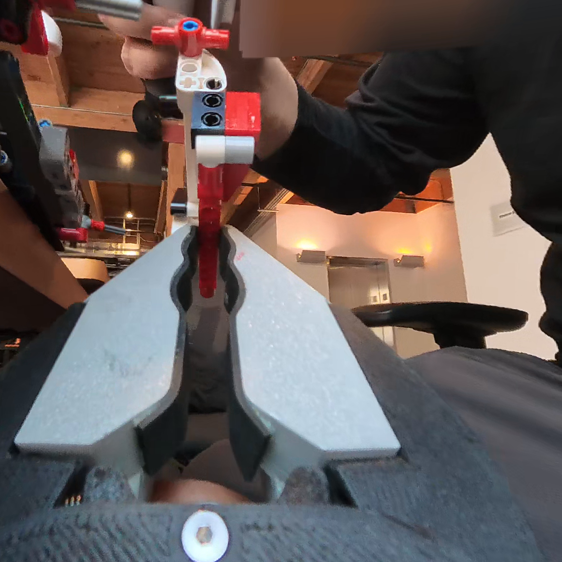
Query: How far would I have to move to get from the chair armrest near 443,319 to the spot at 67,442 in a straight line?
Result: ~44.8 cm
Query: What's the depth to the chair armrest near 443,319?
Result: ~46.1 cm
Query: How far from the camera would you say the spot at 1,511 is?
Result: ~5.0 cm
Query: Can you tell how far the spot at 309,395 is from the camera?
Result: ~7.6 cm
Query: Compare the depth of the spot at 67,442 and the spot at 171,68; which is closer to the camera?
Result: The spot at 67,442
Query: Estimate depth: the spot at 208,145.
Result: ~10.6 cm
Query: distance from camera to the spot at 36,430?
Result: ~6.1 cm
